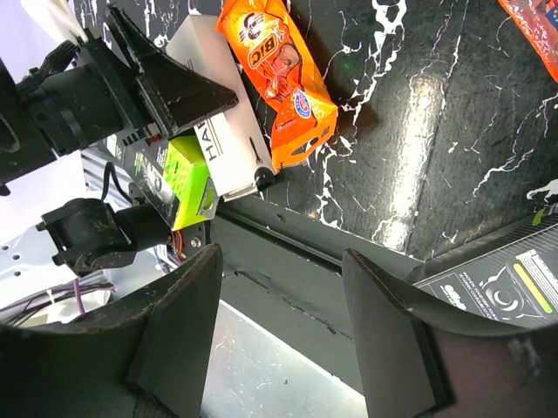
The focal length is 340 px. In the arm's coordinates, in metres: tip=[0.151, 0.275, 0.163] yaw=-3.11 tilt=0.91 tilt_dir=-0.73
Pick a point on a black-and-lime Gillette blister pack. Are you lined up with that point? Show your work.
Black-and-lime Gillette blister pack: pixel (499, 278)
Going straight down, the gripper lands at: (417, 195)
Offset right in the picture ≈ 0.068 m
Offset up in the picture ≈ -0.025 m
Picture right, in the arm's axes = (cos(yaw), sin(yaw)) = (cos(-3.11), sin(-3.11)) = (-1.000, -0.032)
Picture up, in the arm's axes = (-sin(yaw), cos(yaw)) = (0.032, -1.000)
Move = offset right * picture right + offset up * picture up = 0.068 * (-1.000, -0.032) + (-0.025) * (0.032, -1.000) = (-0.069, 0.023) m
Target = tip + move = (0.151, 0.275) + (-0.069, 0.023) = (0.082, 0.298) m
Length of the move = sqrt((-0.069)^2 + 0.023^2) = 0.073 m
Lined up (within 0.02 m)? 0.073 >= 0.02, so no
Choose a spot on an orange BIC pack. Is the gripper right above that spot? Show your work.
Orange BIC pack: pixel (266, 41)
Going straight down, the gripper lands at: (417, 195)
Offset right in the picture ≈ -0.133 m
Offset up in the picture ≈ 0.119 m
Picture right, in the arm's axes = (cos(yaw), sin(yaw)) = (cos(-3.11), sin(-3.11)) = (-1.000, -0.032)
Picture up, in the arm's axes = (-sin(yaw), cos(yaw)) = (0.032, -1.000)
Move = offset right * picture right + offset up * picture up = -0.133 * (-1.000, -0.032) + 0.119 * (0.032, -1.000) = (0.137, -0.115) m
Target = tip + move = (0.151, 0.275) + (0.137, -0.115) = (0.288, 0.160) m
Length of the move = sqrt(0.137^2 + (-0.115)^2) = 0.179 m
Lined up (within 0.02 m)? 0.179 >= 0.02, so no
